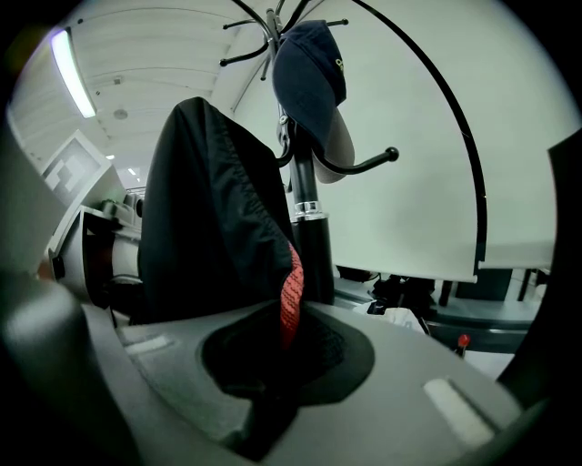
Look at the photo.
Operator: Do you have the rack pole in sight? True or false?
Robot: true
